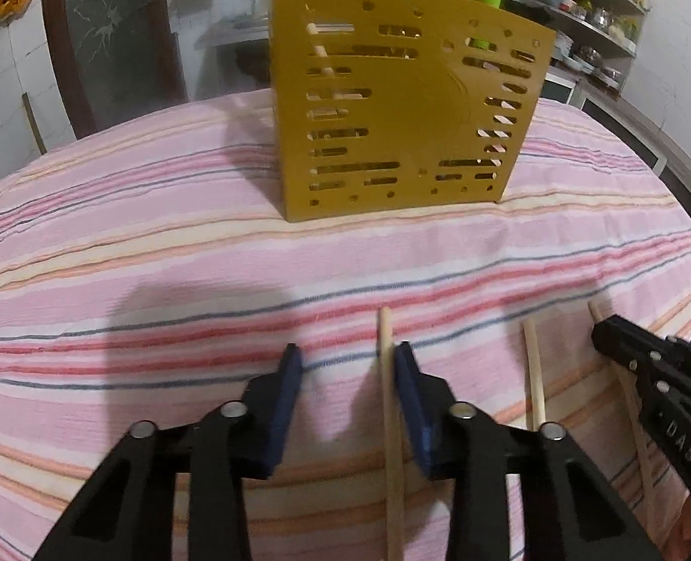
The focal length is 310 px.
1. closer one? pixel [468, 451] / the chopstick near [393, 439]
Should be pixel [468, 451].
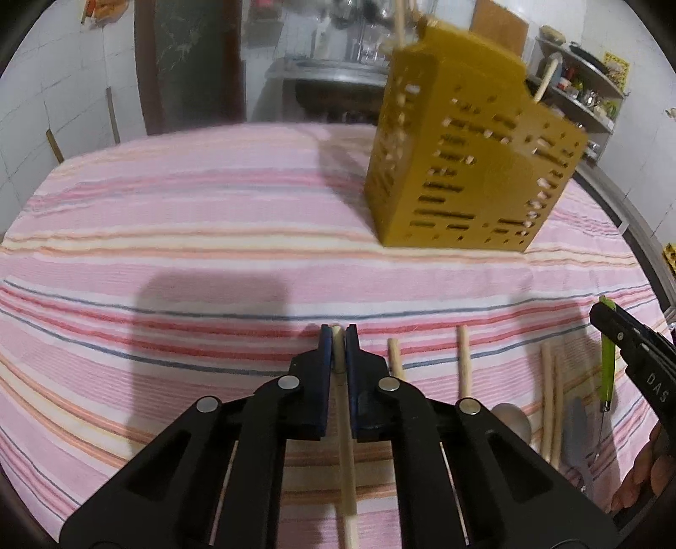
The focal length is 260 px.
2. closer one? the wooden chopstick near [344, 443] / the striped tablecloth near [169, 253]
Should be the wooden chopstick.
